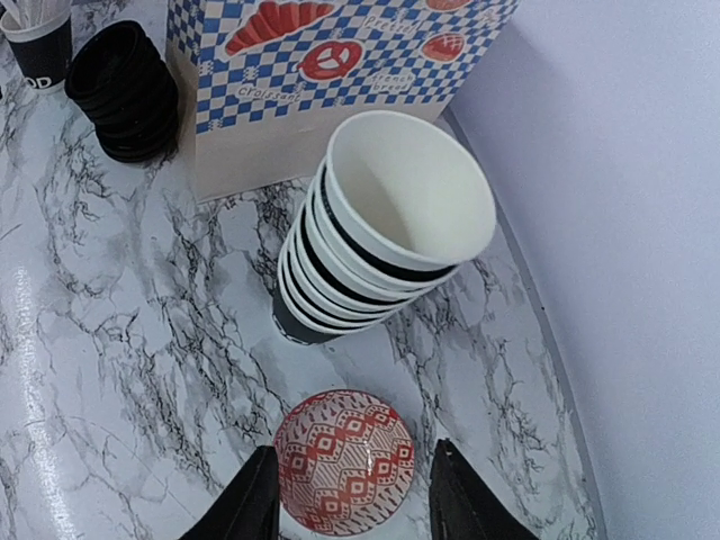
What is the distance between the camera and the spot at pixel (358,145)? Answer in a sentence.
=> The spot at pixel (358,145) lies at roughly 19.3cm from the camera.
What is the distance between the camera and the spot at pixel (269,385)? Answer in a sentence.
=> The spot at pixel (269,385) lies at roughly 32.6cm from the camera.
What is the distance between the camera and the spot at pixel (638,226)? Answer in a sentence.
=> The spot at pixel (638,226) lies at roughly 34.8cm from the camera.
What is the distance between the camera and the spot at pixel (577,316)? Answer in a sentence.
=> The spot at pixel (577,316) lies at roughly 44.0cm from the camera.
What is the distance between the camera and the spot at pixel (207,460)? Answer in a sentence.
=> The spot at pixel (207,460) lies at roughly 28.1cm from the camera.
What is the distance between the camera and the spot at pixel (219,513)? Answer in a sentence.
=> The spot at pixel (219,513) lies at roughly 6.2cm from the camera.
